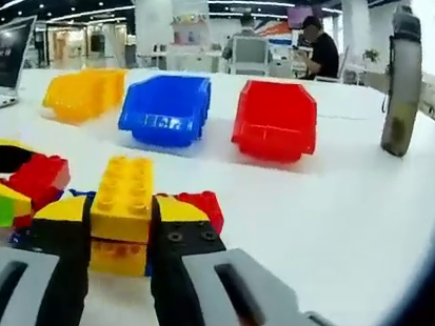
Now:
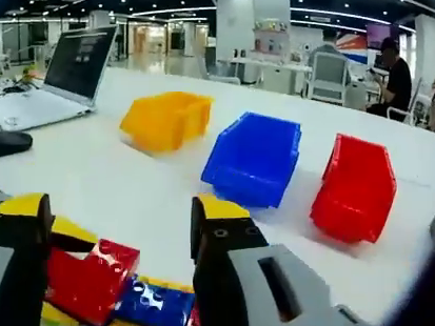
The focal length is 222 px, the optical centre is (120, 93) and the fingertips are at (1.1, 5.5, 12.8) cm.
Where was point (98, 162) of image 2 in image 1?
[26, 134]
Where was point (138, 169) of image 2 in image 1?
[63, 134]
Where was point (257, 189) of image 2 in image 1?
[174, 129]
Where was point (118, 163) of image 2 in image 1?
[45, 132]
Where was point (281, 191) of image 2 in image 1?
[199, 130]
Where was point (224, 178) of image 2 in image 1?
[139, 121]
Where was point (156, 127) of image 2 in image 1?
[75, 98]
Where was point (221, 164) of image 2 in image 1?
[134, 111]
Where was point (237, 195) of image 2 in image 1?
[154, 136]
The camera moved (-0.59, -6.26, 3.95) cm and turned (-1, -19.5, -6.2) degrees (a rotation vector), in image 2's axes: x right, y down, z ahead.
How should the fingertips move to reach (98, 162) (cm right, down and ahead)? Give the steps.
Match in image 1: (26, 134)
Lens distortion: small
Without the rotation = (26, 134) rotated by (1, 19.5, 6.2) degrees = (103, 121)
Disparity in y = 121 - 162 = -41 px
Pixels from centre = 121 - 93 = 28 px
Depth = (focal length · move down - pixels from centre · move ahead) / disparity = (222 · (-6.26) - 28 · 3.95) / (-41) = (-1389.72 - 110.6) / (-41) = -1500.32 / (-41) = 36.6 cm
Right of the camera ≈ -3.7 cm
Down from the camera ≈ 11.8 cm
Offset = (right, down, depth) - fingertips = (-3.7, 11.8, 36.6) - (1.1, 5.5, 12.8) = (-4.8, 6.3, 23.8) cm
Is that point where the fingertips would close? no
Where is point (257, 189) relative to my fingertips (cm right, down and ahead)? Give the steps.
Match in image 1: (174, 129)
Lens distortion: too large to triangulate
Estimated depth ≈ 20.8 cm
Right of the camera ≈ 16.3 cm
Down from the camera ≈ 11.4 cm
Offset = (right, down, depth) - fingertips = (16.3, 11.4, 20.8) - (1.1, 5.5, 12.8) = (15.2, 5.9, 8.0) cm
Is that point where the fingertips would close? no
